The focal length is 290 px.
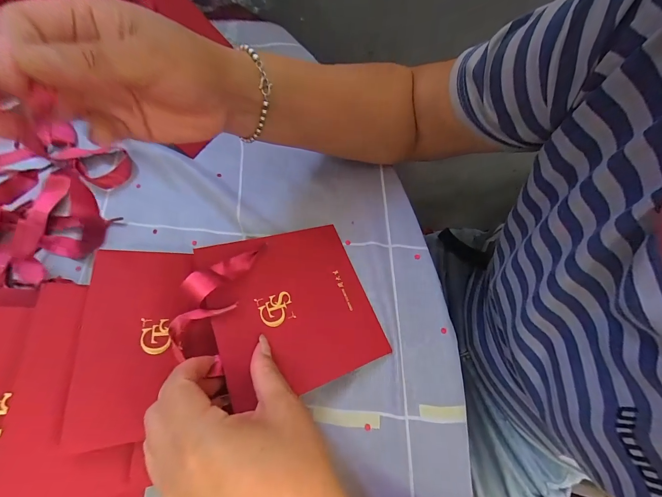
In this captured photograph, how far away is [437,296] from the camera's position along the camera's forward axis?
28.3cm

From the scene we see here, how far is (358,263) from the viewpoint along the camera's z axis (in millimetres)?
295

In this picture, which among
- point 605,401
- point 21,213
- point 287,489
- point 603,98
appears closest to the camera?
point 287,489

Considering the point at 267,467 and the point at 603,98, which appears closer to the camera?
the point at 267,467

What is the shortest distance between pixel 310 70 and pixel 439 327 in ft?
0.826

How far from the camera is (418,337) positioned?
26.7 cm

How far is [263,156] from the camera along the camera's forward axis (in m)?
0.325

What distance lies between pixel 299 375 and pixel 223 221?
0.180 meters

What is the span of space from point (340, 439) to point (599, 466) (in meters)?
0.194

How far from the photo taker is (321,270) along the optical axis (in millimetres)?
279

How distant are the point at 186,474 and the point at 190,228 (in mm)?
236

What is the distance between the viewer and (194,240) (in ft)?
1.015

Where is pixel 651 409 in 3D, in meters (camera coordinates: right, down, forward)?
(0.199, 0.100, 0.180)

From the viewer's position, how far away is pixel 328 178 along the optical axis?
0.337m

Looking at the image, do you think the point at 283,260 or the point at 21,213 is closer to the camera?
the point at 283,260

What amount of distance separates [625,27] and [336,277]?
24.8 centimetres

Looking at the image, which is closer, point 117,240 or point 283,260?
point 283,260

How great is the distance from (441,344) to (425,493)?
11.4cm

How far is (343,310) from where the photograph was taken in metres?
0.268

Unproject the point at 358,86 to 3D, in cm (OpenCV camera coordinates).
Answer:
(2.5, -14.8, 26.4)

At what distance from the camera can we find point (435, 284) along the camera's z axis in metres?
0.287

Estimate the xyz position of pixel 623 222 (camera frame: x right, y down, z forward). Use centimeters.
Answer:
(18.1, -1.6, 17.8)

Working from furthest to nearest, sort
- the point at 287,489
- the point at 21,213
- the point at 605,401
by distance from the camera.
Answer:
the point at 21,213, the point at 605,401, the point at 287,489
